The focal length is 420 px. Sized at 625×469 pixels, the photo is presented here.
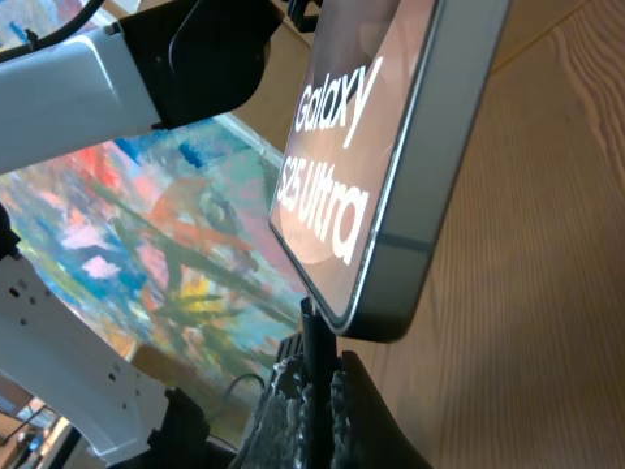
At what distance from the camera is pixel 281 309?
1225 millimetres

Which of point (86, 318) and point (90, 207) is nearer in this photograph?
point (90, 207)

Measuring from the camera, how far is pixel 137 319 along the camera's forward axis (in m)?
1.47

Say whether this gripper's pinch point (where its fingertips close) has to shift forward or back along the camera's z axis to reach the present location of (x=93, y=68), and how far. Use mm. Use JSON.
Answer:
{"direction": "forward", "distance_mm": 111}

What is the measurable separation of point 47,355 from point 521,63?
2.128 ft

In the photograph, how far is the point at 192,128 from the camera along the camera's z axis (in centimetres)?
85.1

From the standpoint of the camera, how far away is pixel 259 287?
1.18m

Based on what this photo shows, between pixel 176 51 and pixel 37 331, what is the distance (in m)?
0.25

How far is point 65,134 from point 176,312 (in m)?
1.22

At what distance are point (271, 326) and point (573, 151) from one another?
1042mm

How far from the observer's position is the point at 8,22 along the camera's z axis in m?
0.76

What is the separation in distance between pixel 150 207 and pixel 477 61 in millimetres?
1082

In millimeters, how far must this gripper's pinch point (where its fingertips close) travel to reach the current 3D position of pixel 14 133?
223

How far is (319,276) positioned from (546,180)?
41.5cm

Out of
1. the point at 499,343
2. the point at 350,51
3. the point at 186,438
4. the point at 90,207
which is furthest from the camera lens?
the point at 90,207

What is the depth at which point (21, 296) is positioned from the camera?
0.32m

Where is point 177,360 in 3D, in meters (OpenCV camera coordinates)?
(-0.515, 0.481, 1.612)

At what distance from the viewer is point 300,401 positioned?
0.248 ft

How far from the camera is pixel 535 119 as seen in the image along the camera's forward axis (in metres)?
0.48

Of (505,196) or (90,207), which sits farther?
(90,207)

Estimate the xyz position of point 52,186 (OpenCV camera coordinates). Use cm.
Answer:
(-66.3, -12.1, 106.6)

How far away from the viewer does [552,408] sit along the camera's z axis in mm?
280

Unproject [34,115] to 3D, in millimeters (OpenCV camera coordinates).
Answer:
(-145, -62, 218)

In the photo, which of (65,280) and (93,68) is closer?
(93,68)

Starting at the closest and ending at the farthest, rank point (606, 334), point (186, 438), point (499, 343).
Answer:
point (606, 334)
point (499, 343)
point (186, 438)

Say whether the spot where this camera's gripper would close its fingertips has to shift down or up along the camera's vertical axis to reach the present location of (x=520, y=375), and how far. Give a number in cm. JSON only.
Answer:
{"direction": "down", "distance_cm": 7.0}

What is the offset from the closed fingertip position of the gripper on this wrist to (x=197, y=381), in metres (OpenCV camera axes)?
(-0.463, 0.556, 1.605)
